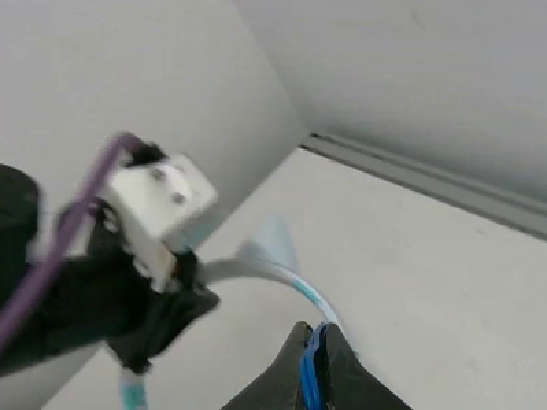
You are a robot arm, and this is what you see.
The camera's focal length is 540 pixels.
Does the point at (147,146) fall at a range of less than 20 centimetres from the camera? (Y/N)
N.
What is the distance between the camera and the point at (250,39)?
92 centimetres.
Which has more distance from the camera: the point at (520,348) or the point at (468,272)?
The point at (468,272).
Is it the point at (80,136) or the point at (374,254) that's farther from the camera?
The point at (80,136).
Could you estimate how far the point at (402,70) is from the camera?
68 centimetres.
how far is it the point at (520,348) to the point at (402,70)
37 centimetres.
